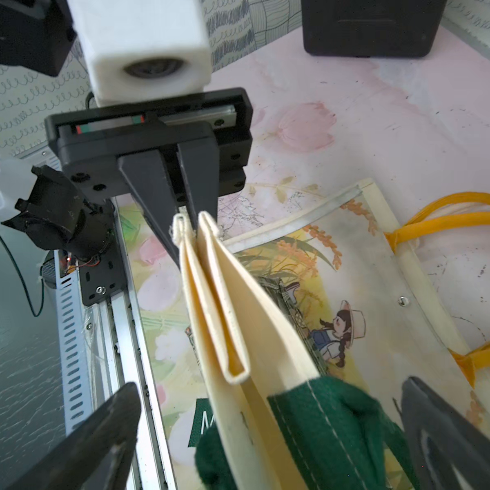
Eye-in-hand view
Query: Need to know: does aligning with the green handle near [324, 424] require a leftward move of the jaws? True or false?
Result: false
